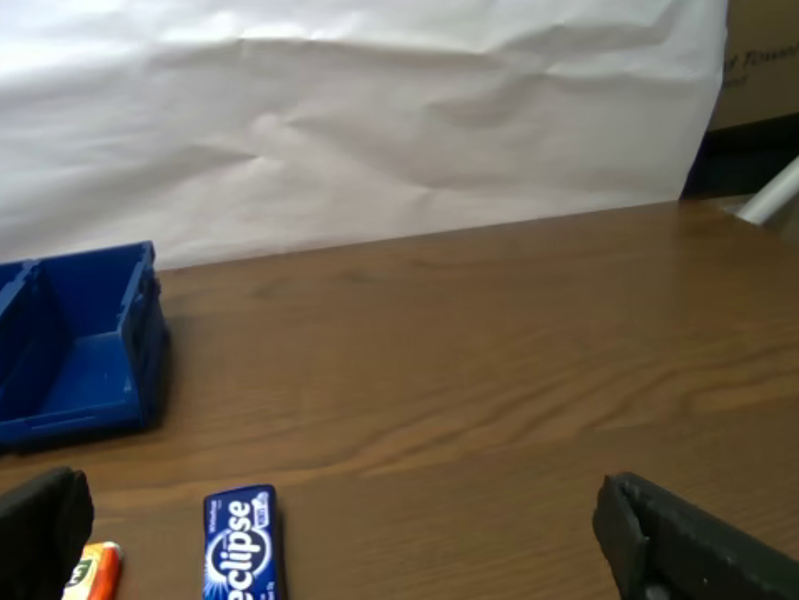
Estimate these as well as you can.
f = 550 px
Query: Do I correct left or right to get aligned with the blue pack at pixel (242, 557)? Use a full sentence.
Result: To center on the blue pack at pixel (242, 557), the arm must translate left.
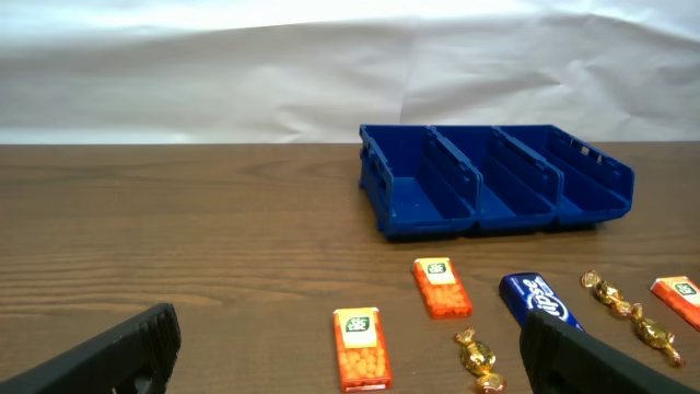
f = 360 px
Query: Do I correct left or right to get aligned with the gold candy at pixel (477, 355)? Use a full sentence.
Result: To center on the gold candy at pixel (477, 355), the arm must translate right.
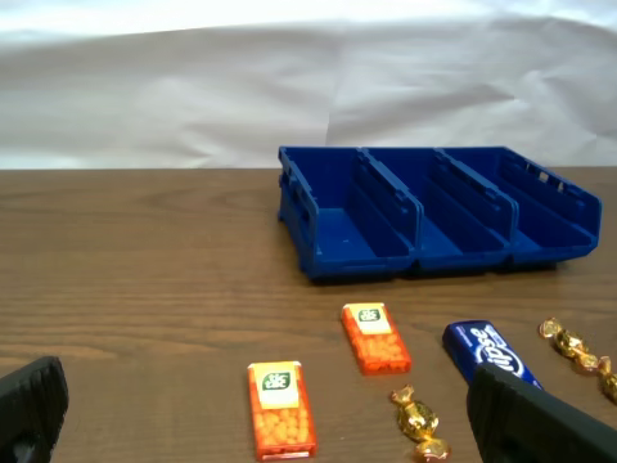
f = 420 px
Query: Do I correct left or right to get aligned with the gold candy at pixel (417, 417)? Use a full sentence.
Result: To center on the gold candy at pixel (417, 417), the arm must translate right.
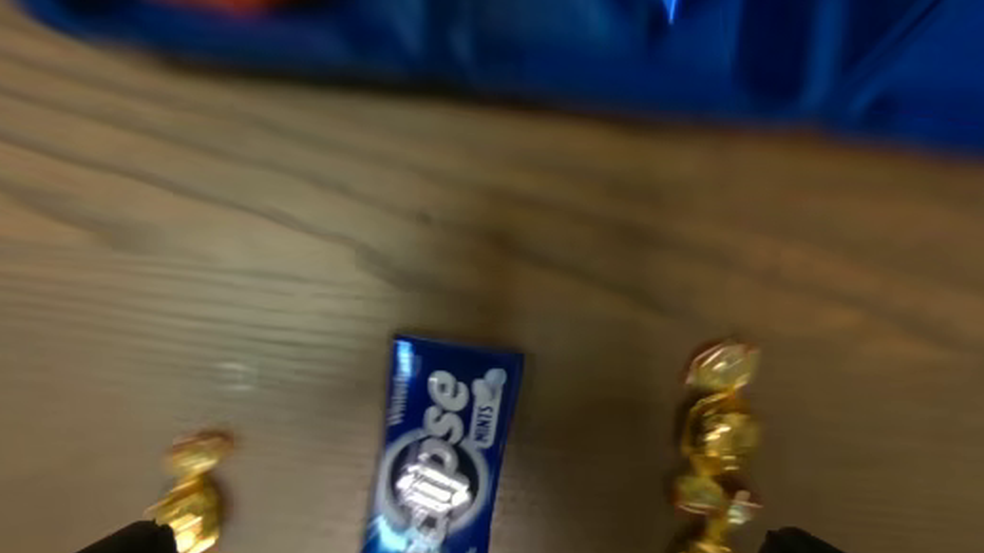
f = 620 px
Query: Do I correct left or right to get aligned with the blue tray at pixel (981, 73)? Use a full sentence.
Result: To center on the blue tray at pixel (981, 73), the arm must translate right.
